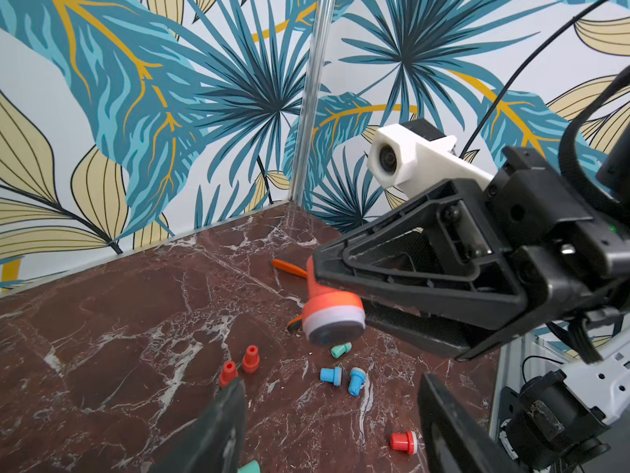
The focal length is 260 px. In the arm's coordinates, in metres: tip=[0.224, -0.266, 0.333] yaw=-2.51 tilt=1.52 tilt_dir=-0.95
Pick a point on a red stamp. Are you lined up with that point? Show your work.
Red stamp: at (333, 311)
Where the gripper would land if lowered straight down: below the image
Error right in the image ≈ -0.003 m
Error up in the image ≈ 0.017 m
Image right, in the arm's axes = (cos(yaw), sin(yaw)) = (cos(-2.51), sin(-2.51)) = (-0.807, -0.590)
Image up, in the arm's axes = (-sin(yaw), cos(yaw)) = (0.590, -0.807)
Move = error right * image right + error up * image up = -0.003 * (-0.807, -0.590) + 0.017 * (0.590, -0.807) = (0.012, -0.012) m
Goal = tip + move = (0.224, -0.266) + (0.012, -0.012) = (0.236, -0.278) m
Distance to move = sqrt(0.012^2 + (-0.012)^2) = 0.017 m
Lined up (within 0.02 m)? 0.017 < 0.02, so yes
